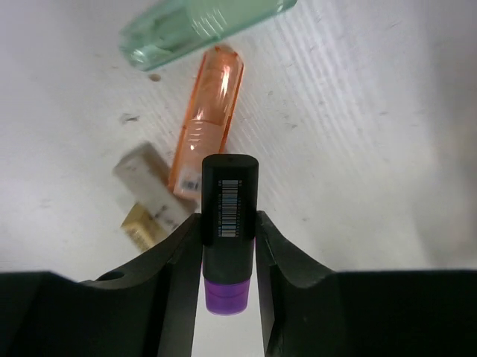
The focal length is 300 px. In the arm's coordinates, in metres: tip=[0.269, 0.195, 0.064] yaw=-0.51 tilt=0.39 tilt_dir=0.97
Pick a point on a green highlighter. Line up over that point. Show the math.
Green highlighter: pixel (174, 27)
Where the gripper would land: (229, 218)
Error right in the image ≈ -0.023 m
Error up in the image ≈ 0.086 m
Image right, in the arm's axes = (cos(yaw), sin(yaw)) = (cos(-0.51), sin(-0.51)) = (0.873, -0.488)
Image up, in the arm's axes = (-sin(yaw), cos(yaw)) = (0.488, 0.873)
Move = error right × image right + error up × image up = -0.023 × (0.873, -0.488) + 0.086 × (0.488, 0.873) = (0.022, 0.086) m
Goal = tip + move = (0.269, 0.195) + (0.022, 0.086) = (0.291, 0.281) m
Length of the move = √(0.022² + 0.086²) = 0.089 m
Lined up to begin with (within 0.02 m)? 0.089 ≥ 0.02, so no
